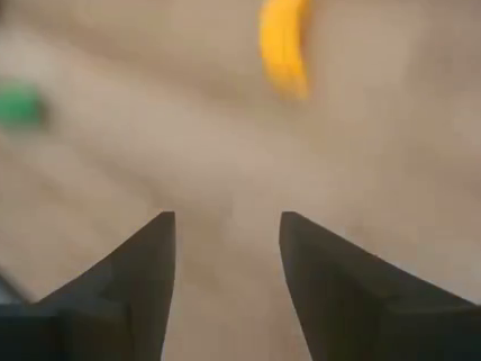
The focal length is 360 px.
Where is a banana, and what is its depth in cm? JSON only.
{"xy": [284, 7], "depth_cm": 29.5}
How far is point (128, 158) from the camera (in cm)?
39.8
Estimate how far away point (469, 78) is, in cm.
25.5
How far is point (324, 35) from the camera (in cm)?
30.6
